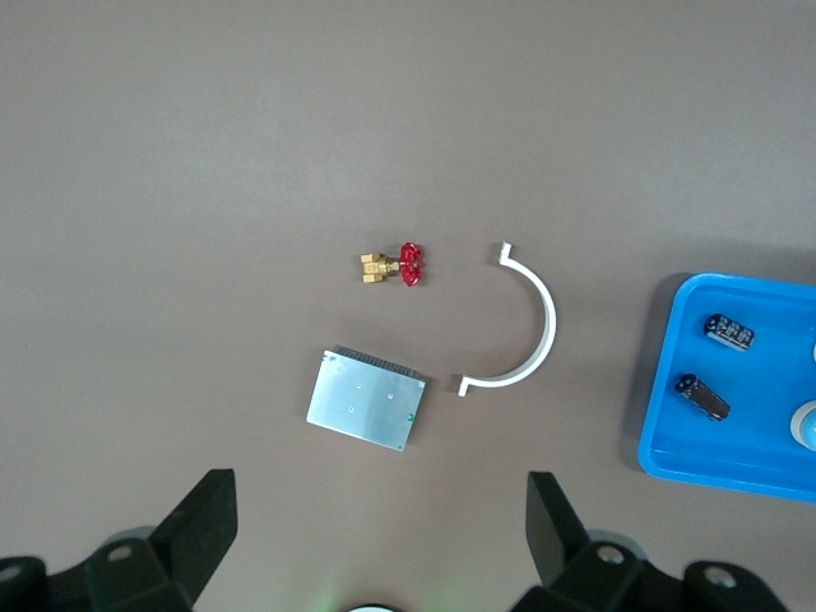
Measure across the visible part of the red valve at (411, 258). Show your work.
True size ~ 5.1 cm
Edge pixels: (411, 242), (411, 286)
Size in pixels = 286 - 242 = 44 px
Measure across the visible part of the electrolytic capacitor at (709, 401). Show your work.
True size ~ 7.0 cm
Edge pixels: (680, 377), (726, 416)
Size in pixels = sqrt((726 - 680)**2 + (416 - 377)**2) = 60 px
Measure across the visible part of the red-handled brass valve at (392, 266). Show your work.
True size ~ 7.2 cm
Edge pixels: (364, 269), (422, 263)
Size in pixels = sqrt((422 - 364)**2 + (269 - 263)**2) = 58 px
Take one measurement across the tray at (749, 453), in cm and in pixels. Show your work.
True size ~ 26.4 cm
Edge pixels: (725, 488), (755, 279)
Size in pixels = sqrt((755 - 725)**2 + (488 - 279)**2) = 211 px
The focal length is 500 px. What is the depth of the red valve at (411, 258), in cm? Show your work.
Depth = focal length * true size / size in pixels = 500 * 5.1 / 44 = 58.0 cm
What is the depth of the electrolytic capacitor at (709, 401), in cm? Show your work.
Depth = focal length * true size / size in pixels = 500 * 7.0 / 60 = 58.3 cm
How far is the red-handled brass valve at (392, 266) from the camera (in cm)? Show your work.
Depth = focal length * true size / size in pixels = 500 * 7.2 / 58 = 62.1 cm
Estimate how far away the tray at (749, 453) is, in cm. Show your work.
Depth = focal length * true size / size in pixels = 500 * 26.4 / 211 = 62.6 cm
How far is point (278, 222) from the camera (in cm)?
62.2
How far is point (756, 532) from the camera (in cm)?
65.4
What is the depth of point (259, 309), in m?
0.644
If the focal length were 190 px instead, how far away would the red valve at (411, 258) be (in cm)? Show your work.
Depth = focal length * true size / size in pixels = 190 * 5.1 / 44 = 22.0 cm
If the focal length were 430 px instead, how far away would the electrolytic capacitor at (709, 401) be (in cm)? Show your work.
Depth = focal length * true size / size in pixels = 430 * 7.0 / 60 = 50.2 cm
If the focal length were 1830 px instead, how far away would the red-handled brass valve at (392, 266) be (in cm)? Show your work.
Depth = focal length * true size / size in pixels = 1830 * 7.2 / 58 = 227.2 cm
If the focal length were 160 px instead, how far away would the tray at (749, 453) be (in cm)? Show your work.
Depth = focal length * true size / size in pixels = 160 * 26.4 / 211 = 20.0 cm
